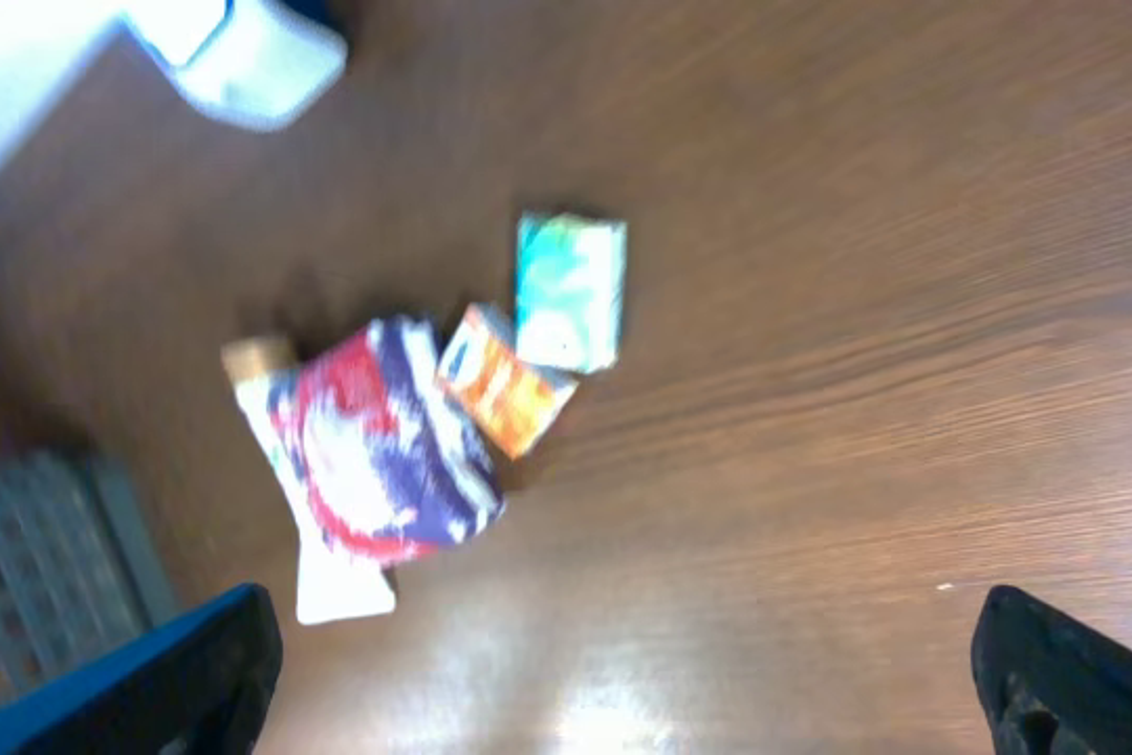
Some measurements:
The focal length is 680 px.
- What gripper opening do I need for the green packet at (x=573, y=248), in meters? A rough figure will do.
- Something like 0.05 meters.
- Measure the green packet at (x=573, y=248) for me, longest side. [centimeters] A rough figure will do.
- close to 8 centimeters
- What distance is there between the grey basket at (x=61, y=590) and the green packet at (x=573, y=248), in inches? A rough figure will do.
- Looks like 21 inches.
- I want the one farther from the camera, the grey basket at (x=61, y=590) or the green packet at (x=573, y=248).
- I'd go with the grey basket.
